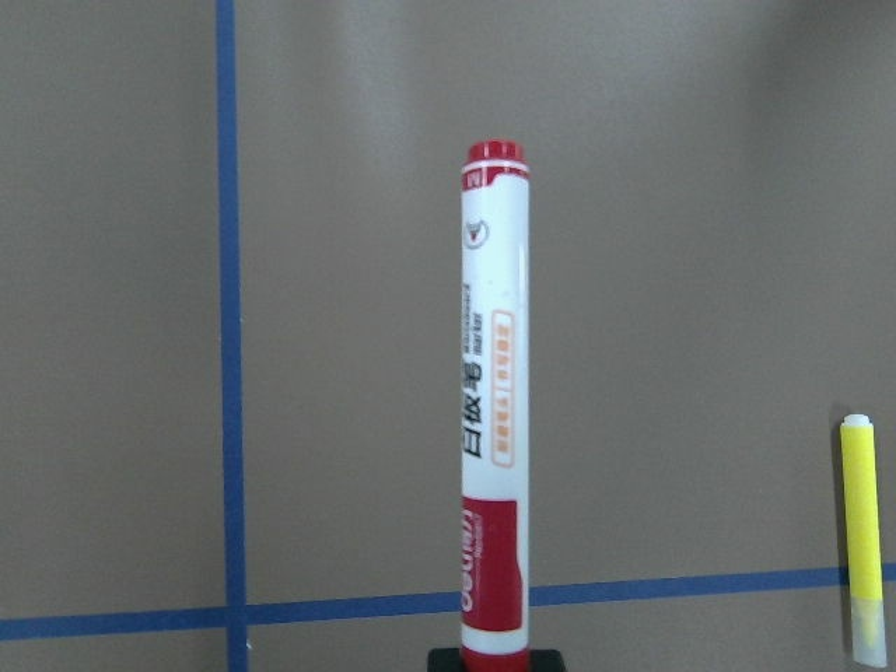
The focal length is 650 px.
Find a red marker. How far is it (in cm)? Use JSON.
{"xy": [496, 171], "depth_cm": 13.0}
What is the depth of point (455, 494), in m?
0.335
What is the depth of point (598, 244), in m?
0.350
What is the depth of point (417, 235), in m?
0.342
